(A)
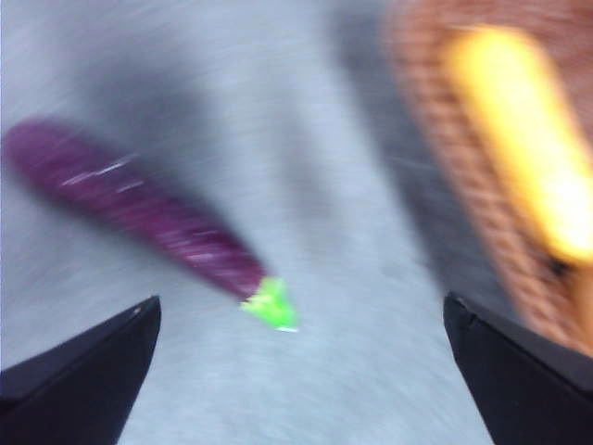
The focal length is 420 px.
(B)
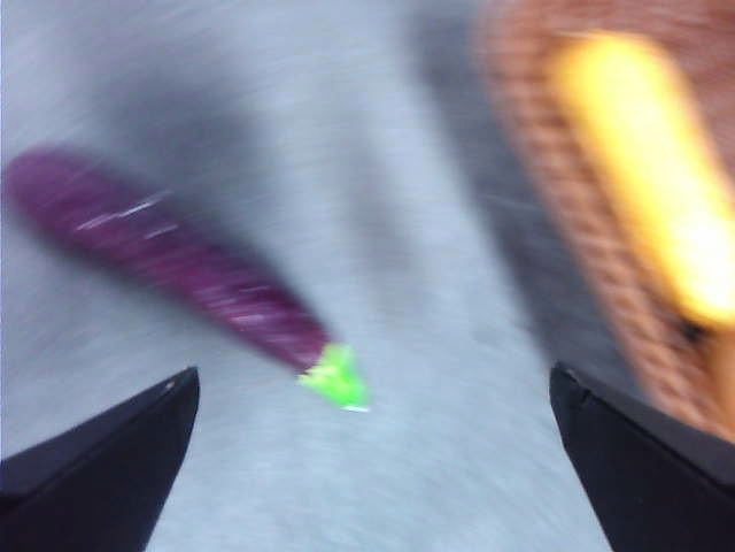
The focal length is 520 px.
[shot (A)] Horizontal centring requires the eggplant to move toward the right.
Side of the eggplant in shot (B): left.
